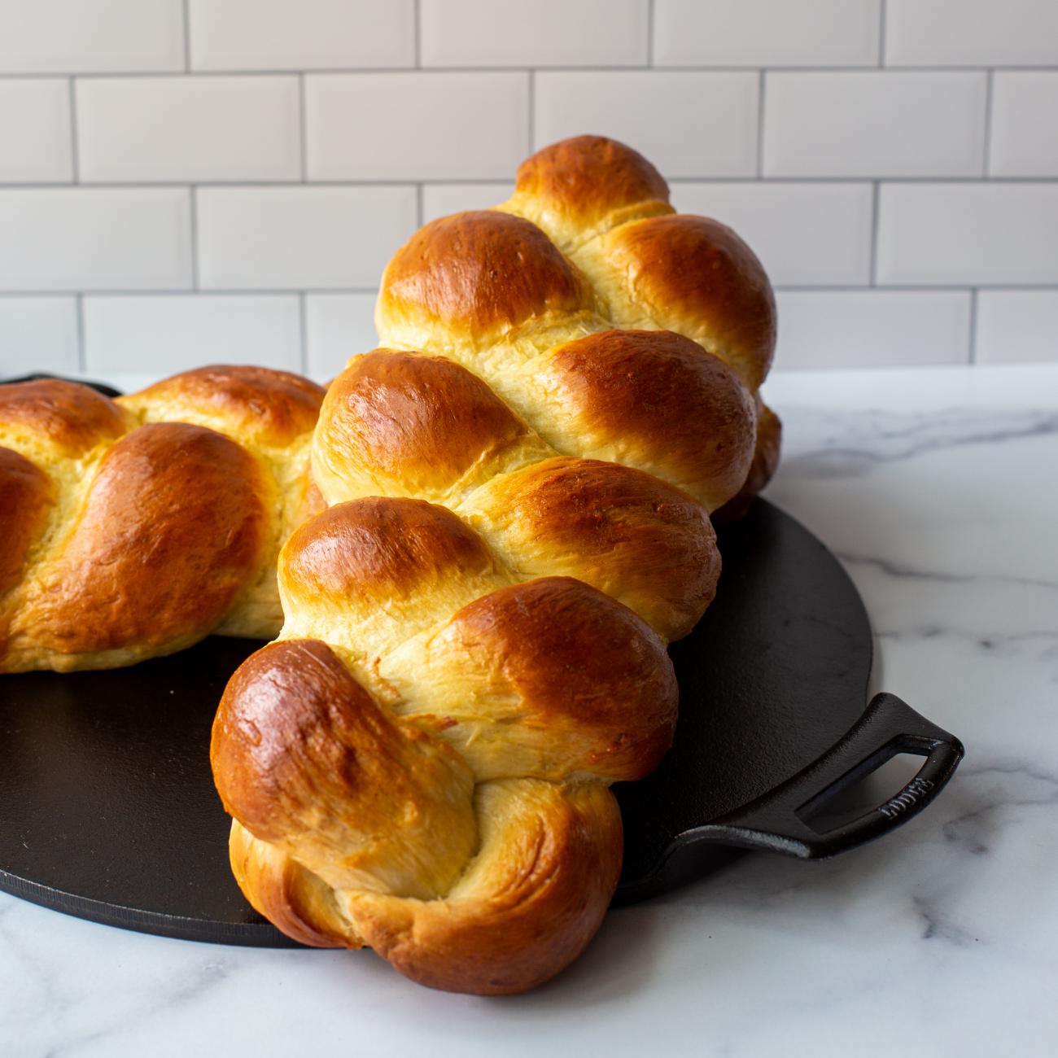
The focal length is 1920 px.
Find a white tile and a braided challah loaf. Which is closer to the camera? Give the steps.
White tile: at (187, 129), depth ≈ 127.0 cm
Braided challah loaf: at (498, 575), depth ≈ 70.8 cm
Compare the depths: 70.8 < 127.0
Closer to the camera: braided challah loaf
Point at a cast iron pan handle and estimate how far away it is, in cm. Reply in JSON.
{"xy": [840, 775], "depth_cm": 71.1}
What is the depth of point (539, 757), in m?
0.679
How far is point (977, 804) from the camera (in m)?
0.736
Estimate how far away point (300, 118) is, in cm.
126.5
